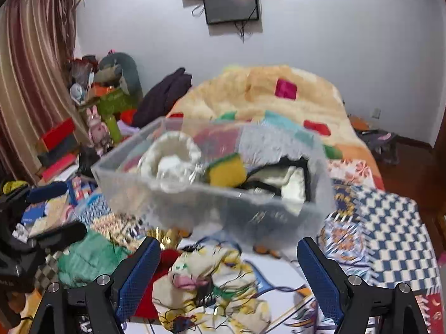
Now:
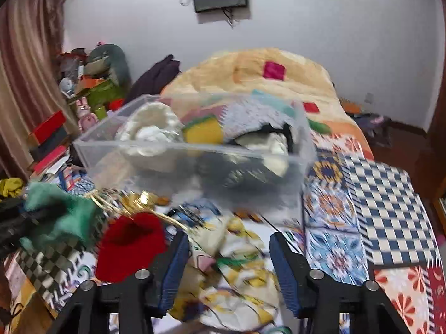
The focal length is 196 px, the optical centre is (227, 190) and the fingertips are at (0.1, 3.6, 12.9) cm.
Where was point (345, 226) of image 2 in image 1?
[354, 260]
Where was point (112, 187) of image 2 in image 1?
[130, 213]
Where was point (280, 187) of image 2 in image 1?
[299, 229]
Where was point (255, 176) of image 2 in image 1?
[277, 219]
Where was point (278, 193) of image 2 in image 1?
[297, 234]
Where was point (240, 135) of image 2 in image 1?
[259, 168]
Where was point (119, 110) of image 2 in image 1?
[134, 129]
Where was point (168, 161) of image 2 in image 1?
[190, 196]
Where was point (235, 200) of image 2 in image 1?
[256, 236]
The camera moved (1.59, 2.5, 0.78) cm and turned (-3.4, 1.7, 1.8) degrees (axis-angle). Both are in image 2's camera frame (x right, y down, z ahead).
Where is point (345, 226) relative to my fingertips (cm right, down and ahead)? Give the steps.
Match in image 1: (354, 260)
Lens distortion: too large to triangulate
Estimated depth ~ 17.0 cm
Right of the camera ~ 11.9 cm
Down from the camera ~ 3.6 cm
From the fingertips = (right, down, depth) - fingertips = (11.9, 3.6, 17.0) - (0.1, 3.6, 12.9) = (11.8, 0.0, 4.1) cm
Would the fingertips close on that exact spot? no
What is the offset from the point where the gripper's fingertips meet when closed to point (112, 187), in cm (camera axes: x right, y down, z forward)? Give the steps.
Match in image 1: (130, 213)
Lens distortion: too large to triangulate
Estimated depth ~ 22.4 cm
Right of the camera ~ -15.0 cm
Down from the camera ~ -0.4 cm
From the fingertips = (right, down, depth) - fingertips = (-15.0, -0.4, 22.4) - (0.1, 3.6, 12.9) = (-15.1, -4.0, 9.5) cm
Would the fingertips close on that exact spot? no
